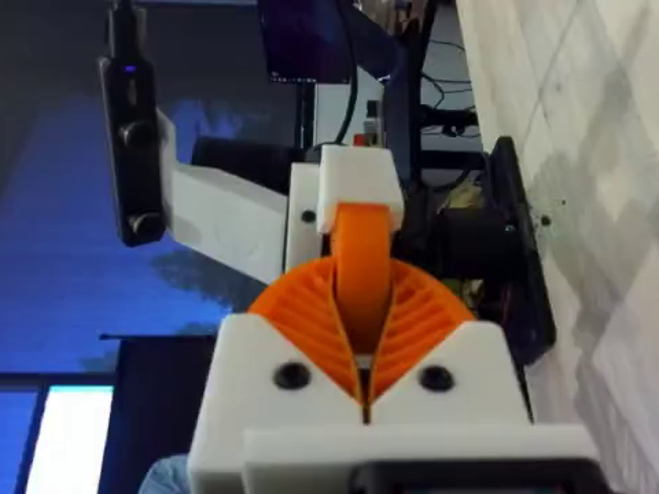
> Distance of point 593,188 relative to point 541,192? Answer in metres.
About 0.076 m.
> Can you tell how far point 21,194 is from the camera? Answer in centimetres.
Depth: 269.2 cm.
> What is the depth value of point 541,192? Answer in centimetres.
It's about 39.4 cm away.
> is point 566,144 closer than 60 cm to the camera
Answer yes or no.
Yes
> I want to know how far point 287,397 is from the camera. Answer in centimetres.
The depth is 13.2 cm.
